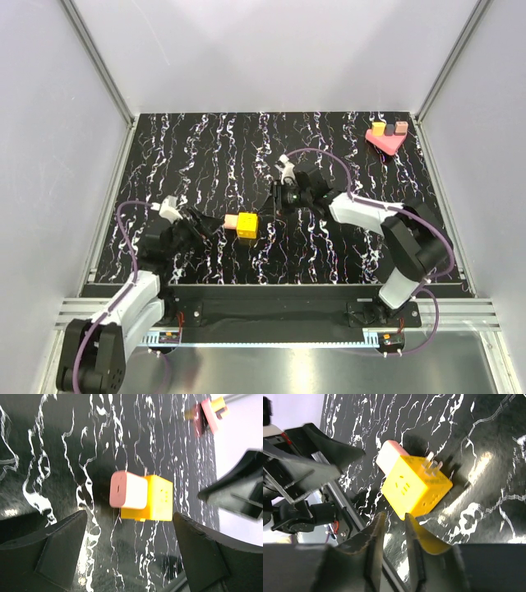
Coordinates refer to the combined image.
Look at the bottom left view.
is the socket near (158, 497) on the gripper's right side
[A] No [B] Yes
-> [B] Yes
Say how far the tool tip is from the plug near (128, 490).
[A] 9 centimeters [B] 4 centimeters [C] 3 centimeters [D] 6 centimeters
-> [B] 4 centimeters
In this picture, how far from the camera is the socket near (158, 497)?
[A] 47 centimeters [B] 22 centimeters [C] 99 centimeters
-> [B] 22 centimeters
